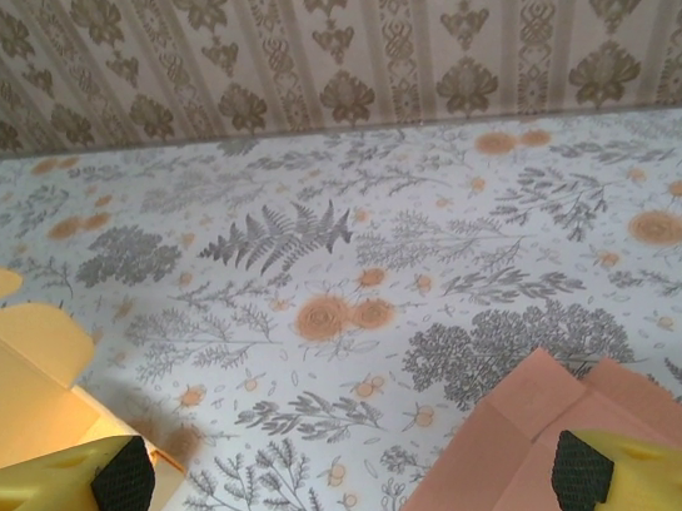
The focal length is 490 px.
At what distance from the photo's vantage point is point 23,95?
2.310ft

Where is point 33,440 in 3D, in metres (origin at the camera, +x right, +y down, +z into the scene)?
(-0.199, 0.119, 0.311)

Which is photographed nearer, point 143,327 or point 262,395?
point 262,395

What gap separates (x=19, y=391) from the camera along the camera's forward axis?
0.986 ft

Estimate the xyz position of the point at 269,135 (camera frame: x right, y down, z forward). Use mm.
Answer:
(-93, -155, 641)

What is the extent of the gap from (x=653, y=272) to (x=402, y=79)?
340 mm

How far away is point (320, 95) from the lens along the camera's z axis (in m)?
0.605

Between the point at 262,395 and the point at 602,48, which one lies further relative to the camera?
the point at 602,48

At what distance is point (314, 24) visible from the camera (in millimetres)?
542

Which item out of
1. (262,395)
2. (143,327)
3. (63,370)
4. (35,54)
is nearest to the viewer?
(63,370)

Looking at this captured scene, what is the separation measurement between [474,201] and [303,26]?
0.905ft

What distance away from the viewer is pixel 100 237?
0.553 metres

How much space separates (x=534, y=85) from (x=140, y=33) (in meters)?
0.465

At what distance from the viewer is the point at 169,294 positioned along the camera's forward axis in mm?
465

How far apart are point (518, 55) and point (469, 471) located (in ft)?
1.432

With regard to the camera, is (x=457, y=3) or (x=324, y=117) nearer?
(x=457, y=3)

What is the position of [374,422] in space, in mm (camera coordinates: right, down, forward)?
(23, 115, 332)

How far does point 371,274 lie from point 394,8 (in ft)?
0.947

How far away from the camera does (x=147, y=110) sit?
2.223 feet

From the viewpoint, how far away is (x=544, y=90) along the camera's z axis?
1.778 feet

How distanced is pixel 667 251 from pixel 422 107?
0.317 meters

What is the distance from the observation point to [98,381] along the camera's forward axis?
41.1 cm

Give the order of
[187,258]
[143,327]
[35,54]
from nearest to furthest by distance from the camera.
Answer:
[143,327] < [187,258] < [35,54]
